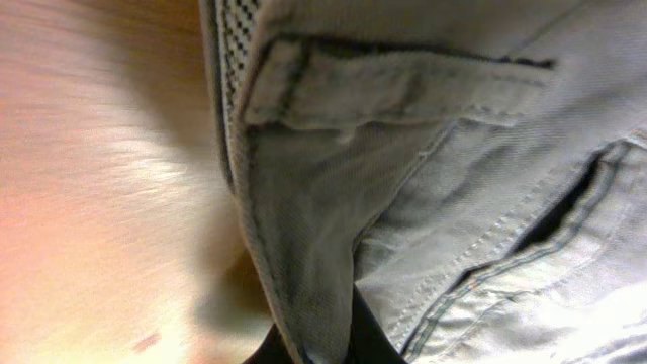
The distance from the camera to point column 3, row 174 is 8.5 centimetres.
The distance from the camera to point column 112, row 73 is 7.4 centimetres.
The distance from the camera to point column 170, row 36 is 7.1 centimetres.
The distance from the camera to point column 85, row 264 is 11.0 centimetres.
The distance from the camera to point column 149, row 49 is 7.2 centimetres.
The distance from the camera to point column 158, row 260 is 11.5 centimetres.
